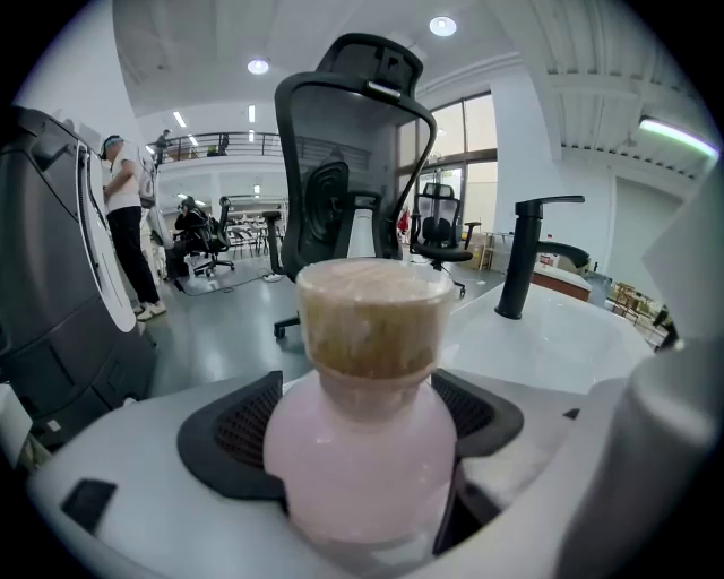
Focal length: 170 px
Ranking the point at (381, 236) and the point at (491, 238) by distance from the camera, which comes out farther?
The point at (491, 238).

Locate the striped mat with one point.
No striped mat in this image.

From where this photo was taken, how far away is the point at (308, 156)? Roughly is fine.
Approx. 395 millimeters.

